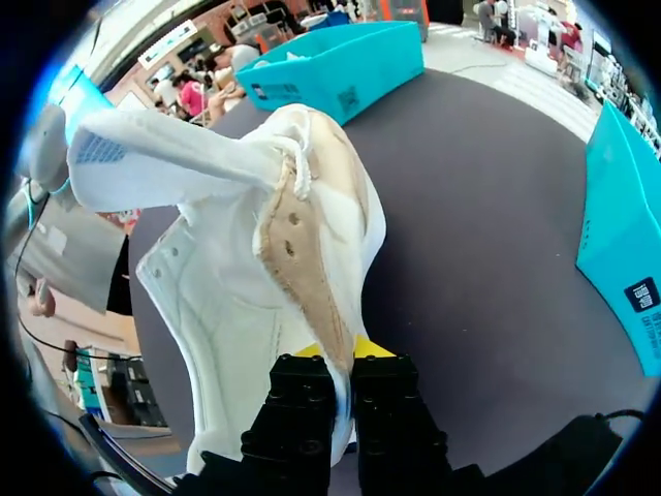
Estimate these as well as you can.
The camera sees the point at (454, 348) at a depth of 17.2 cm.
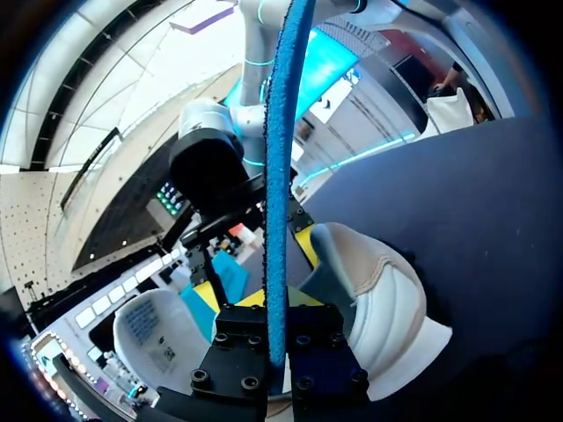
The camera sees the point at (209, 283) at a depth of 15.4 cm.
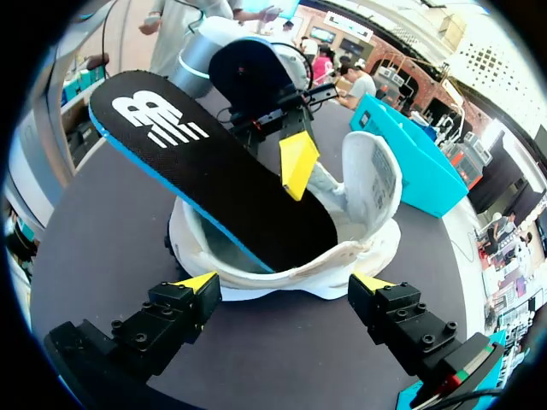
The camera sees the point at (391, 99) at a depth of 380.5 cm.
